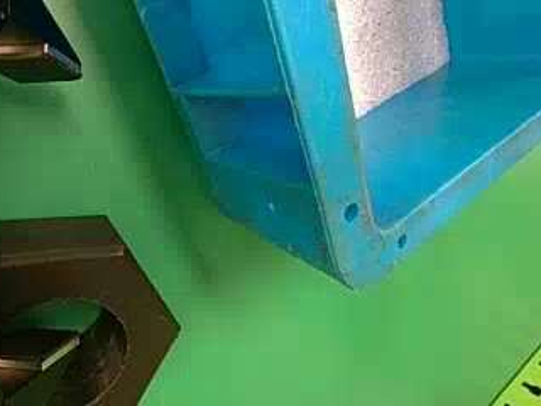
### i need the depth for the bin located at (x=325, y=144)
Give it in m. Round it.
Around 0.11 m

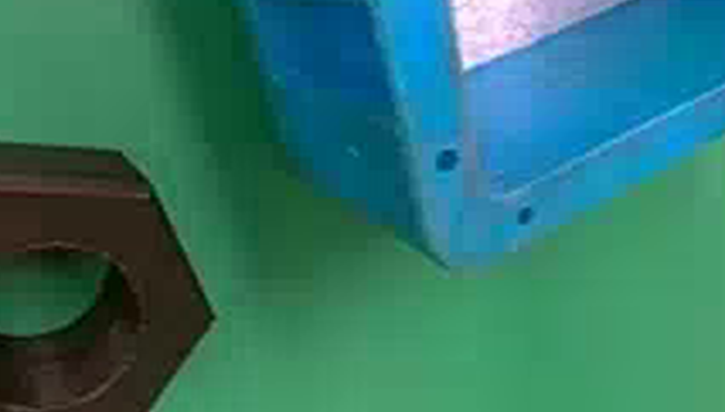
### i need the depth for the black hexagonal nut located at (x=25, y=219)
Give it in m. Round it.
Around 0.20 m

